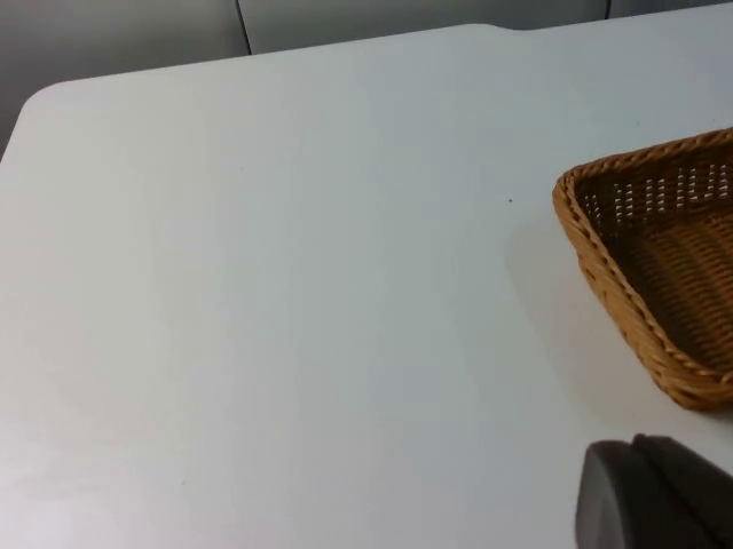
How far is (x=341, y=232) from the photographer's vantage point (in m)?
0.560

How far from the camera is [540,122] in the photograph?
24.73 inches

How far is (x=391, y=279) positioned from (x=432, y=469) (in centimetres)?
15.7

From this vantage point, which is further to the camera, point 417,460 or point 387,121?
point 387,121

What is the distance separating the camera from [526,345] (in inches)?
18.40

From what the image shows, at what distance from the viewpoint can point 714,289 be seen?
47.2cm

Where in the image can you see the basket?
(641, 332)

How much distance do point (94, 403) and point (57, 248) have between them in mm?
173

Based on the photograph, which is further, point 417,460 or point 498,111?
point 498,111

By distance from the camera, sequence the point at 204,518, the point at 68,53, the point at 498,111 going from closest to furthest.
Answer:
the point at 204,518
the point at 498,111
the point at 68,53

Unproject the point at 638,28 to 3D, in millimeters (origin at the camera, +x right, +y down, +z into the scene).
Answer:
(269, -261, 713)

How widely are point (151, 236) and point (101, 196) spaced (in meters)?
0.082

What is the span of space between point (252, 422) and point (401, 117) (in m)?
0.339

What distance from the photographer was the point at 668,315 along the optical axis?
464mm

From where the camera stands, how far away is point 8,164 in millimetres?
675

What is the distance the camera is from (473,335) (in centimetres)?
47.7

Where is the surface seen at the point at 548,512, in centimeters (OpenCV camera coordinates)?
(9.7, 12.5, 39.0)

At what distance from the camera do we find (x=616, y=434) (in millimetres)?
417
